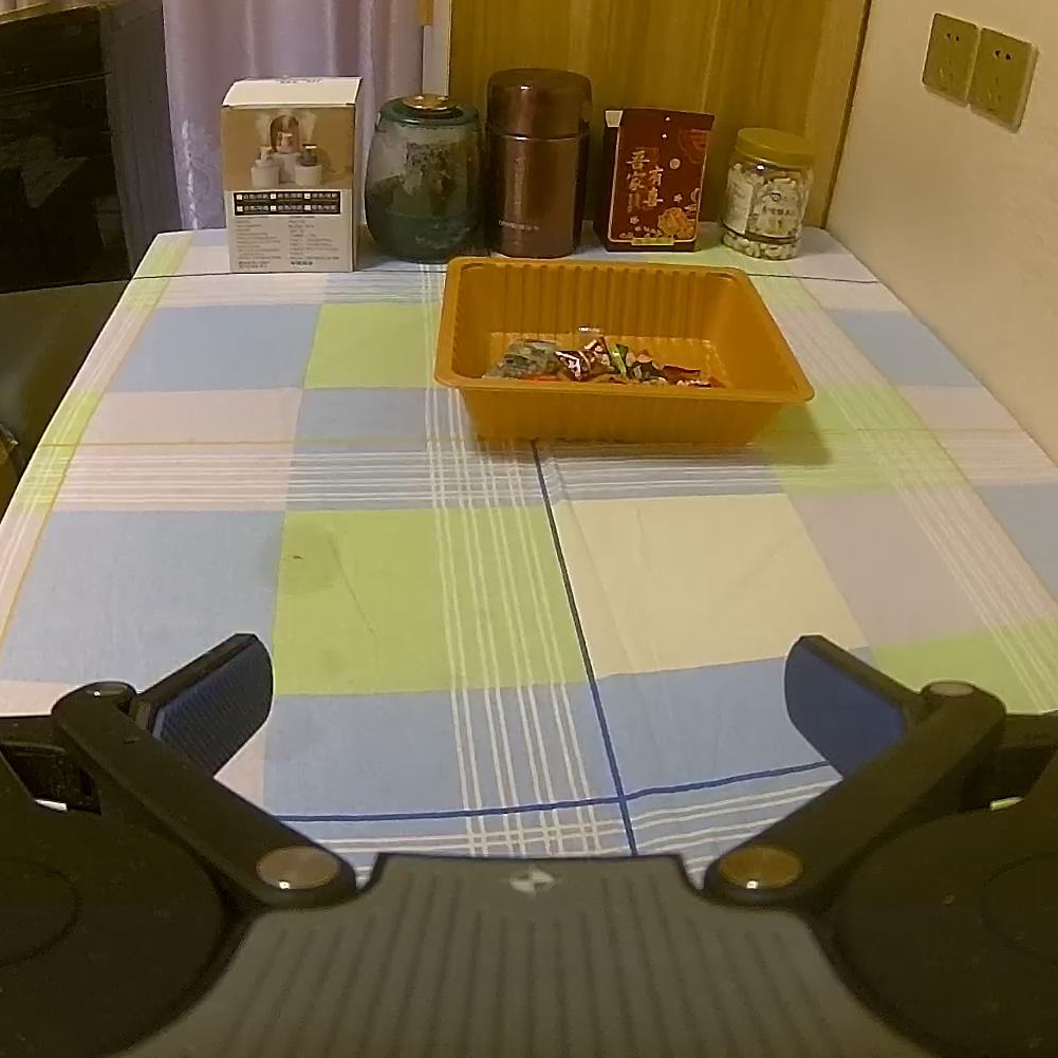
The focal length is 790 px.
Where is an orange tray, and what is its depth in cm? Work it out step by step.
Position in the image: (626, 416)
Opposite edges: (436, 350), (795, 359)
Span in pixels = √((795 - 436)² + (359 - 350)²) = 359 px
Actual span ≈ 27.3 cm
Distance = focal length · actual span / span in pixels = 790 · 27.3 / 359 = 60.1 cm
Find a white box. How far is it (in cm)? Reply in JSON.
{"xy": [290, 175], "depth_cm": 71.4}
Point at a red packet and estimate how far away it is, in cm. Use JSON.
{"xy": [657, 181], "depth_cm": 81.8}
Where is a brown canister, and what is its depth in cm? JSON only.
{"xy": [538, 165], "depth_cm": 78.3}
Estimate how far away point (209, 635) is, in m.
0.416
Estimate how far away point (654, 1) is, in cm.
77.7
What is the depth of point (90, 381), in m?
0.602
